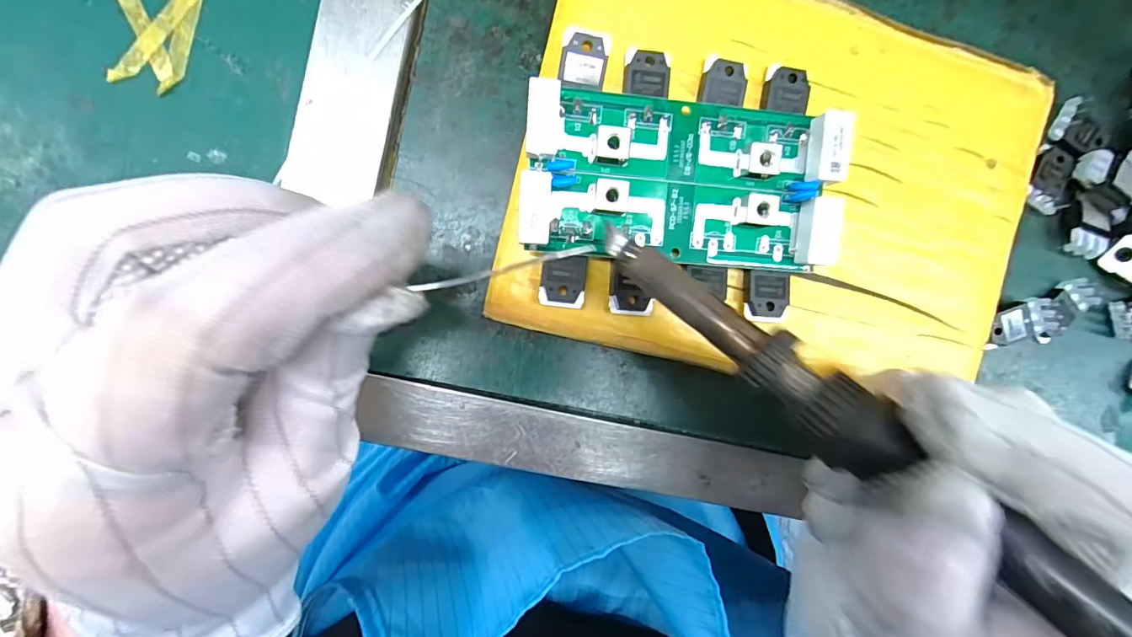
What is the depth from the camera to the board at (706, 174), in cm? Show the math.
Opposite edges: (520, 172), (842, 204)
Physical size parallel to the image plane ≈ 10.9 cm
Apparent size = √((842 - 520)² + (204 - 172)²) = 324 px
Focal length ≈ 480 px
Distance = focal length · physical size / apparent size = 480 · 10.9 / 324 = 16.1 cm
